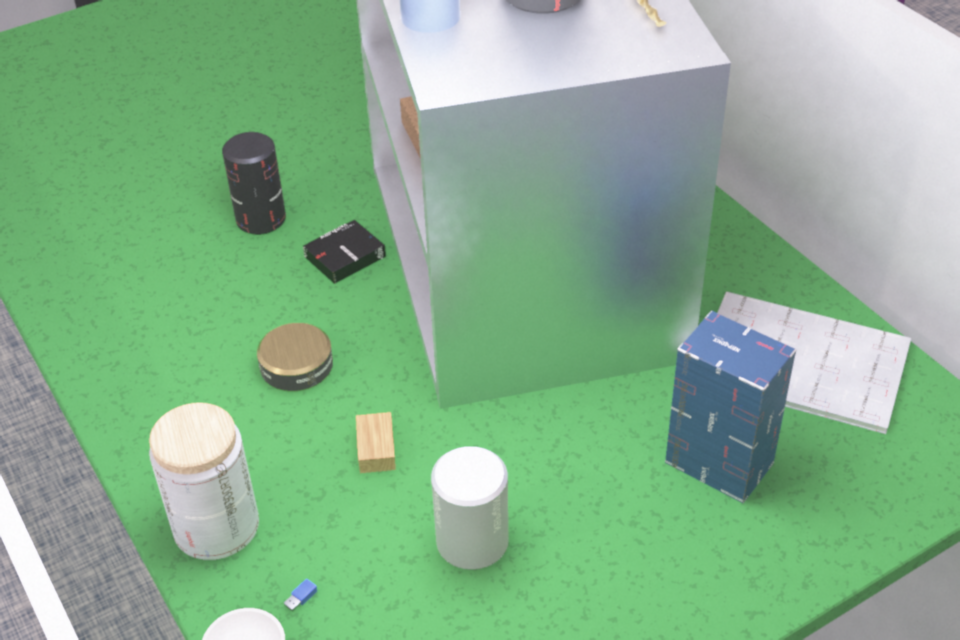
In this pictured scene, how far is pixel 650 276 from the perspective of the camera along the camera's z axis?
1419 millimetres

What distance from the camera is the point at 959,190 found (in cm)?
145.5

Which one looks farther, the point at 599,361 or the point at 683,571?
the point at 599,361

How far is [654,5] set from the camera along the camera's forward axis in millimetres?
1328

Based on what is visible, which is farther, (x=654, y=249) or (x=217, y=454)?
(x=654, y=249)

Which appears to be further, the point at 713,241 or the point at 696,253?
the point at 713,241

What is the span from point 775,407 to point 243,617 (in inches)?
22.23

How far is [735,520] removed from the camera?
1.365 m

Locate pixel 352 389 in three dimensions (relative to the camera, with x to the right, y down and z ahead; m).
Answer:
(-0.146, 0.080, 1.512)

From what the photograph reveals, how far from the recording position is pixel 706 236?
4.584ft

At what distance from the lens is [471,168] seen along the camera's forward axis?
1.265 meters

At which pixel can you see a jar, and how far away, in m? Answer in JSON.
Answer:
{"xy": [204, 480], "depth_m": 1.255}

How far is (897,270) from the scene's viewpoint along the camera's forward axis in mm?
1596

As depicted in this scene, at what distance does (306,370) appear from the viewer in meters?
1.490

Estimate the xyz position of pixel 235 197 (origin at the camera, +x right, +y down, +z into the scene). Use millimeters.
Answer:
(-311, -156, 1677)

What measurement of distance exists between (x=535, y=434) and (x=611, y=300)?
0.170 m

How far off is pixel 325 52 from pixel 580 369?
0.788 metres

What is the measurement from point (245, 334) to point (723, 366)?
23.58 inches
